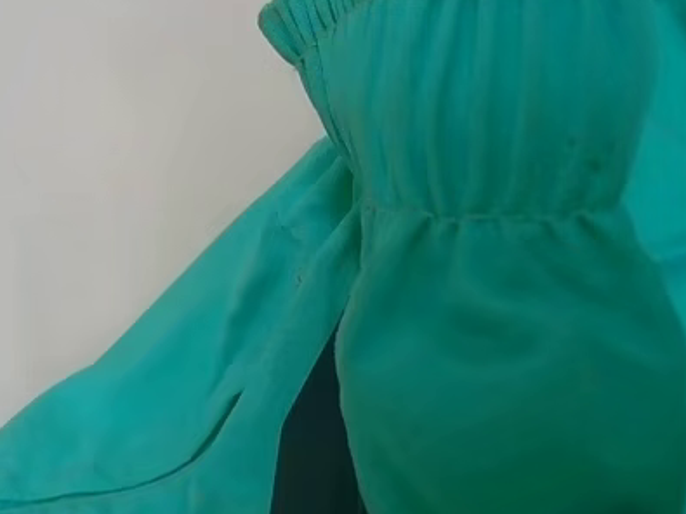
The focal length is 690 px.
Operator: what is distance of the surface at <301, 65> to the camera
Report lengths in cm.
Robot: 8.7 cm.
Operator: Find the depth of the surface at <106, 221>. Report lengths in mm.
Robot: 234 mm.
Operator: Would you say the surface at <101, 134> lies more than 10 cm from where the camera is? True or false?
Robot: True.
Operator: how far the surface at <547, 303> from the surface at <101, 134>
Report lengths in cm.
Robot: 22.5 cm.
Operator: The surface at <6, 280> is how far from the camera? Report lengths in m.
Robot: 0.242 m.
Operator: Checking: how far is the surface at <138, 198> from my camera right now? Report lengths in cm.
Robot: 23.3 cm.
